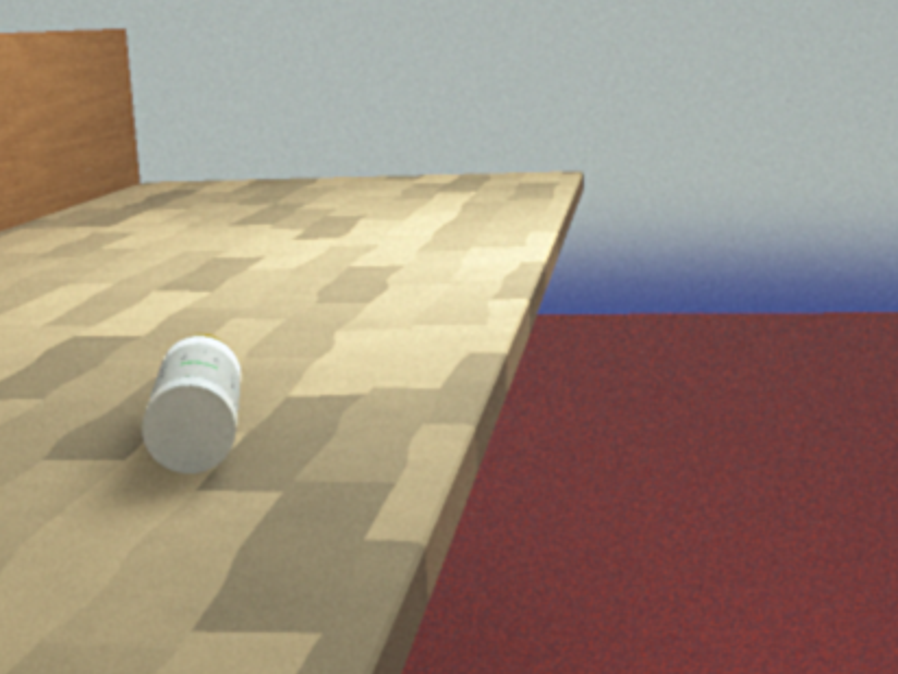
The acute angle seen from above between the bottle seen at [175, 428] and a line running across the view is 83 deg.
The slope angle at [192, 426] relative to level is 90 deg.
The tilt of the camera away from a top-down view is 77 deg.
